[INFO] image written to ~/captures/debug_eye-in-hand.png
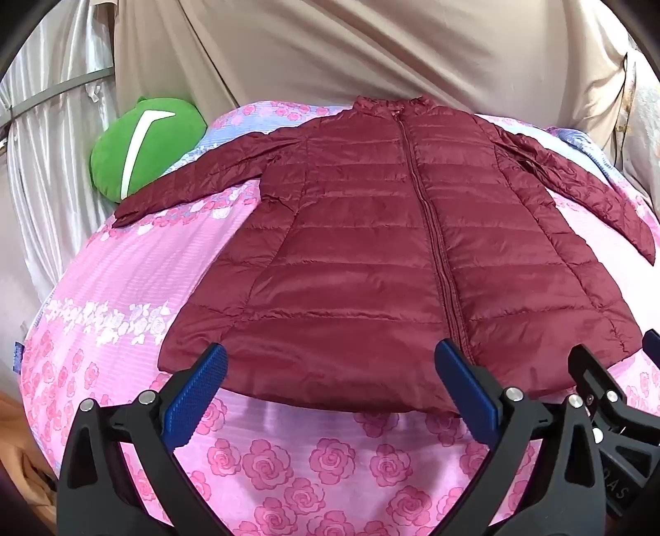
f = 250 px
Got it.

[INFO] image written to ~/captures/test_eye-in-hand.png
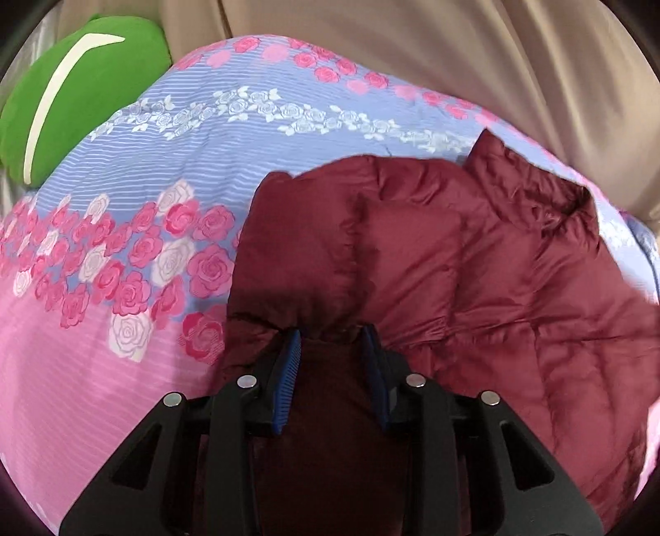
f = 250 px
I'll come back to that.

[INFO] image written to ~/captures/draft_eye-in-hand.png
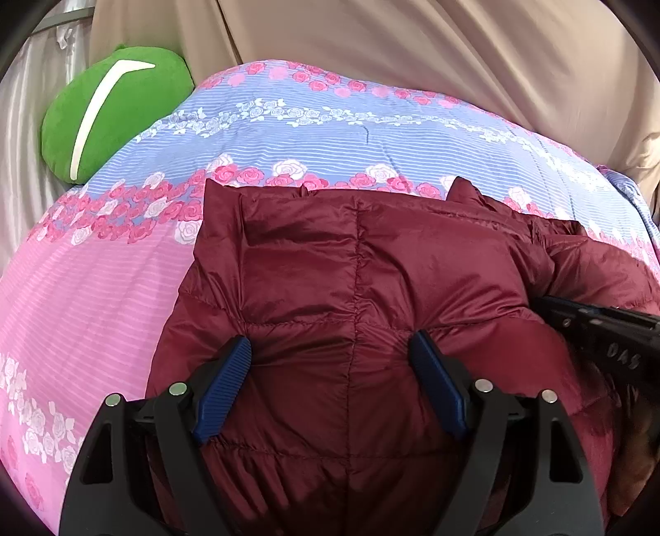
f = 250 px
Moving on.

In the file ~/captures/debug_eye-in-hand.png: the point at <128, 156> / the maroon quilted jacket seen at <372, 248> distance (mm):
653
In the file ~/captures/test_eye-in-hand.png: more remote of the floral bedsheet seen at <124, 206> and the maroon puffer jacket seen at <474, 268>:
floral bedsheet
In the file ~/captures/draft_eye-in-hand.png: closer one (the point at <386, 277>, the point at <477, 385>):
point at <477, 385>
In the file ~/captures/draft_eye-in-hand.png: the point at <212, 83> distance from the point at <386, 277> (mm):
485
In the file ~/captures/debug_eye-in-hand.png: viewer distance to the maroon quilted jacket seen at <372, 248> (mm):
241
